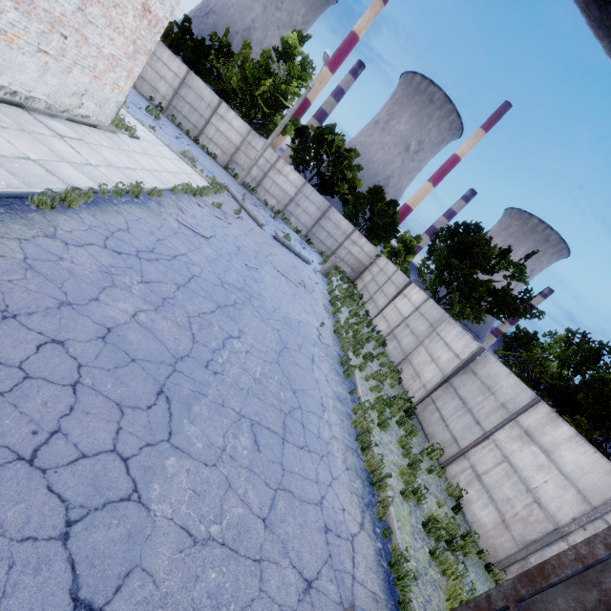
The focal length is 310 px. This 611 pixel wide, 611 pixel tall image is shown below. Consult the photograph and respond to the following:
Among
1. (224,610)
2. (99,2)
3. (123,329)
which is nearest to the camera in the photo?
(224,610)

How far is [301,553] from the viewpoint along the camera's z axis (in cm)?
416

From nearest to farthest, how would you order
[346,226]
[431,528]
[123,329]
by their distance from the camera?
1. [123,329]
2. [431,528]
3. [346,226]

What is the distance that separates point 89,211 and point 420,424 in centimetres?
1244

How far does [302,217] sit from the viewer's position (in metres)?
26.8

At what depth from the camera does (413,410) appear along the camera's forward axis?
41.1ft

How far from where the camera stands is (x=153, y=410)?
13.7 ft

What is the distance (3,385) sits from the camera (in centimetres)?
317

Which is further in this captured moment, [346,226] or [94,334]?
[346,226]

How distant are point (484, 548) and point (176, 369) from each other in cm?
879

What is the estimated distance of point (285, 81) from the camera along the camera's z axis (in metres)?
24.7

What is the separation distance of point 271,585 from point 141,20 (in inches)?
559

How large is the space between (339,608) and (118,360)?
14.6ft

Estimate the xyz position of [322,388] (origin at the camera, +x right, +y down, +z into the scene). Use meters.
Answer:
(0.45, 2.23, 8.26)

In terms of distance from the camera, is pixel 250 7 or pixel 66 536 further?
pixel 250 7

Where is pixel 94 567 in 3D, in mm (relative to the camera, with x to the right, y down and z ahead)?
(-1836, 2275, 2652)

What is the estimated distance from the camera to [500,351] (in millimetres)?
15141

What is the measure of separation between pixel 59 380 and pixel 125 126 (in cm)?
1336

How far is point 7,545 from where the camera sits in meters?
2.40

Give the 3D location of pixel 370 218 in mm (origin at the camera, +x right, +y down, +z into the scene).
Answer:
(6408, -8560, 29938)

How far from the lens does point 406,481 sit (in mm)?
7492

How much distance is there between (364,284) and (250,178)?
43.0 ft

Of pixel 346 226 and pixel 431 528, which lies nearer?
pixel 431 528
